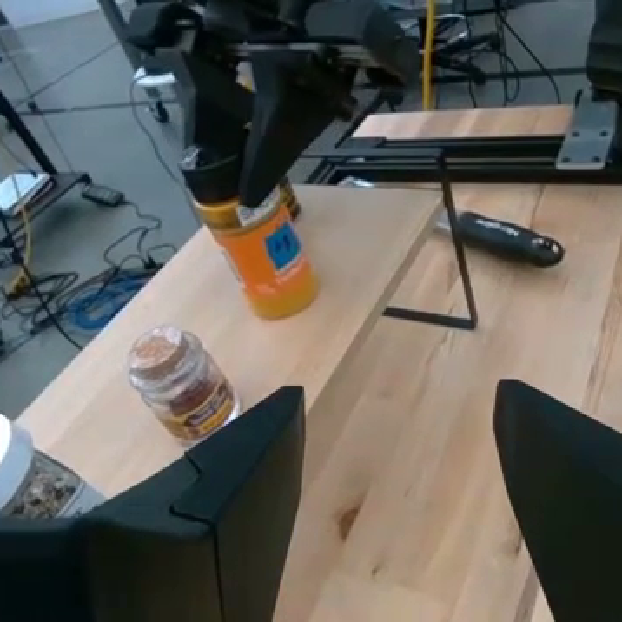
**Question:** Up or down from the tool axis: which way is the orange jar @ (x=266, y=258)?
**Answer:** Down

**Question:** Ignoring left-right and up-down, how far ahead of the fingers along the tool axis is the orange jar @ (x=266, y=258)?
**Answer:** 0.236m

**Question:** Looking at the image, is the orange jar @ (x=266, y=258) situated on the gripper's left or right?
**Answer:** Left

